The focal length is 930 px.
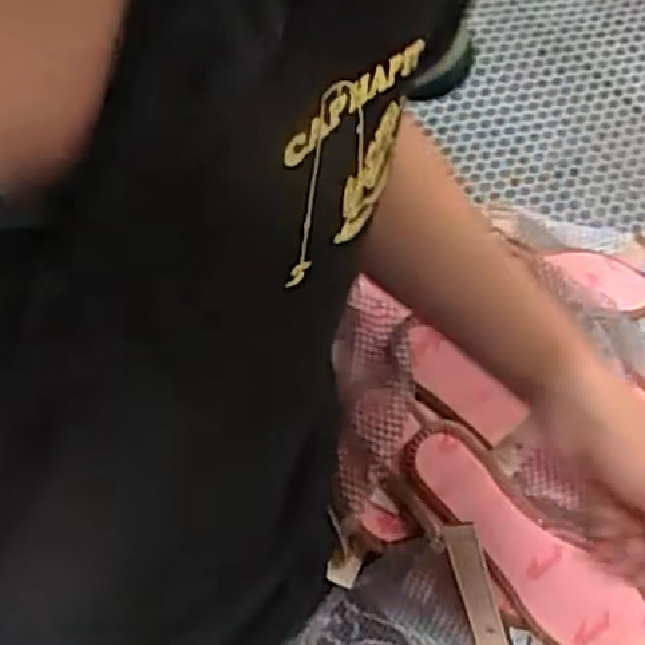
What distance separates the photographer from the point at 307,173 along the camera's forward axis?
0.948 feet

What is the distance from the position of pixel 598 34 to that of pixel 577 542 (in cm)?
59.6

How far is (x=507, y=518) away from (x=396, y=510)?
0.082m

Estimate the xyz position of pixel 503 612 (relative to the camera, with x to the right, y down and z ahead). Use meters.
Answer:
(0.129, 0.207, 0.639)

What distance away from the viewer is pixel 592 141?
933mm

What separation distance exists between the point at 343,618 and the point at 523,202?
17.44 inches

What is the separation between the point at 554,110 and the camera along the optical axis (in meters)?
0.957

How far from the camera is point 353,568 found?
67.0 cm

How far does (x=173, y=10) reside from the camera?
21.2cm

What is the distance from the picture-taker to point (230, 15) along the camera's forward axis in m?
0.221

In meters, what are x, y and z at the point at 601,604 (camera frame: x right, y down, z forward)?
(0.202, 0.204, 0.640)

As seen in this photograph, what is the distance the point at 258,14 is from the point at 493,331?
1.129 feet

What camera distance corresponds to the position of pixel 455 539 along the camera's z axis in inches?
24.40

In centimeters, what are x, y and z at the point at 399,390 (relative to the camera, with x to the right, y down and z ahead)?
(5.6, 4.9, 65.7)

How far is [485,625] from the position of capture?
633 mm

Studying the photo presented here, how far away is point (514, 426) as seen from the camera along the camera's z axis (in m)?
0.653
